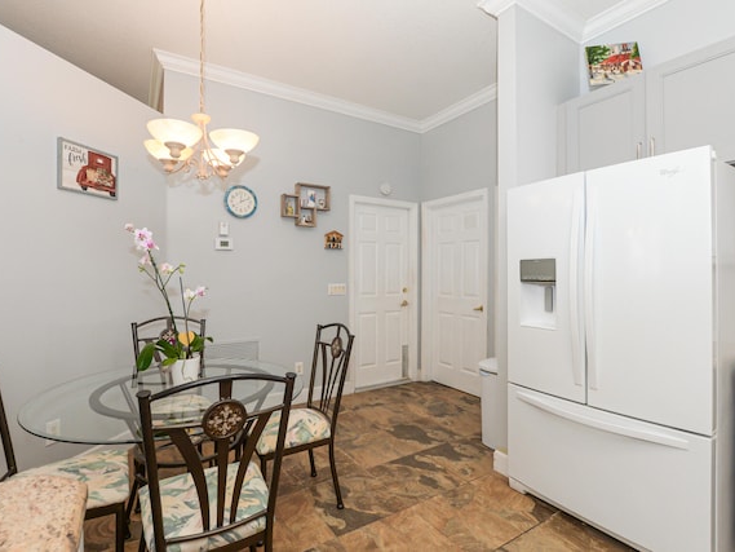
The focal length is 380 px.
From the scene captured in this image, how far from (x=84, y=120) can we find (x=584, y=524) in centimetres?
381

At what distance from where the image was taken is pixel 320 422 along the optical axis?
2.12m

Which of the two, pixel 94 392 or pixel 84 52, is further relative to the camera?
pixel 84 52

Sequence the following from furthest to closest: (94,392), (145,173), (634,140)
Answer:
(145,173) > (634,140) > (94,392)

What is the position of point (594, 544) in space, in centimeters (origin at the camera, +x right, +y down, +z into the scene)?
(106, 126, 182)

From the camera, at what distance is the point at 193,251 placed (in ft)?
10.4

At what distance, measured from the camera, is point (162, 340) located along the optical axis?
183cm

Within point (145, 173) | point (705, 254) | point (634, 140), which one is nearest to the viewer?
point (705, 254)

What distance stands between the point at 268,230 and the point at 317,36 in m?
1.63

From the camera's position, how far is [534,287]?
7.05 ft

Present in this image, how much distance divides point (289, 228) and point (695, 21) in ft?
10.3

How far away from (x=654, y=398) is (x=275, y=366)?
198 cm

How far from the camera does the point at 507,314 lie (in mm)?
2408

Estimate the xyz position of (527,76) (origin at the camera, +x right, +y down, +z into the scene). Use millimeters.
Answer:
(996, -1243, 2416)

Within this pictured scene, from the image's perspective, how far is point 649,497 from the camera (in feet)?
5.46

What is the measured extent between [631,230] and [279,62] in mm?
2856

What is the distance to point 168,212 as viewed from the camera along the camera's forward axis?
3.11 m

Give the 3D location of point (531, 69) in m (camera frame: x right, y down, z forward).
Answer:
(1.03, -1.30, 2.44)

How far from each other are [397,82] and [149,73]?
2216 mm

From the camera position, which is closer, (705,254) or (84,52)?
(705,254)

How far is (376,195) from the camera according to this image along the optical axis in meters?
4.19

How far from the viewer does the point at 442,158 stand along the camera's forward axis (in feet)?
13.9

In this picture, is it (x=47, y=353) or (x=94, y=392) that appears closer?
(x=94, y=392)
